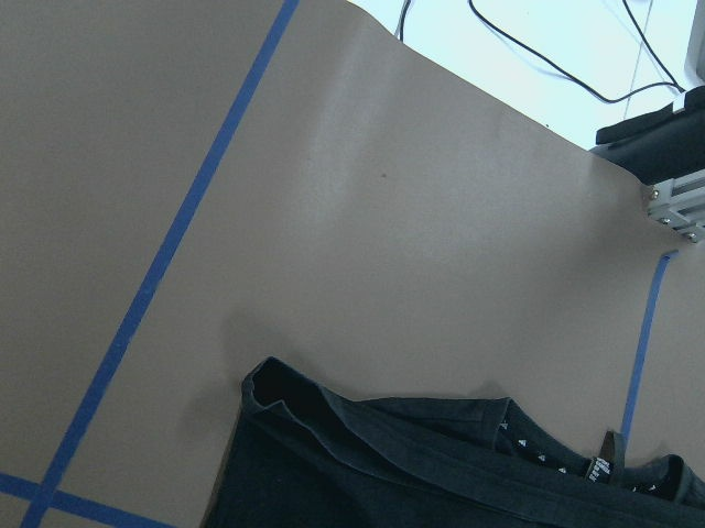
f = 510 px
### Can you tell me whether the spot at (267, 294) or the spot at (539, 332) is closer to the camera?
the spot at (267, 294)

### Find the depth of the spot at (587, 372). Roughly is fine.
around 17 in

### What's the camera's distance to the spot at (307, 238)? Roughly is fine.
around 15 in

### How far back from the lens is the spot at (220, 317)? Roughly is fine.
around 14 in

